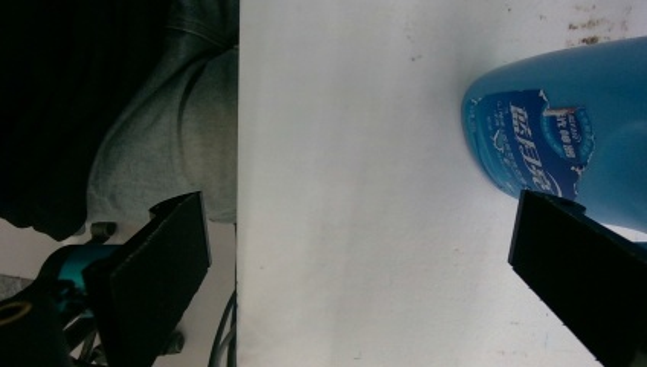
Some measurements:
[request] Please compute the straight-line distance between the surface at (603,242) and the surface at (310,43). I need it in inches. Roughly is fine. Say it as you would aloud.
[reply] eight inches
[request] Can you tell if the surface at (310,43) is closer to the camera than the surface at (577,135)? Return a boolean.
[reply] false
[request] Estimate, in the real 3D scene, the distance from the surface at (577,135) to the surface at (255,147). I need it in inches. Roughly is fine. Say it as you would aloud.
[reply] seven inches
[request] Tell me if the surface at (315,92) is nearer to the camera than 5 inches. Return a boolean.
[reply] false
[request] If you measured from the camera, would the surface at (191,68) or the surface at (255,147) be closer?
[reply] the surface at (255,147)
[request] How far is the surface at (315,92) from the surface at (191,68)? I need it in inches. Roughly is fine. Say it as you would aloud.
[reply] seven inches
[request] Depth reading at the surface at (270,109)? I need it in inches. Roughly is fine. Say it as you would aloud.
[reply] nine inches
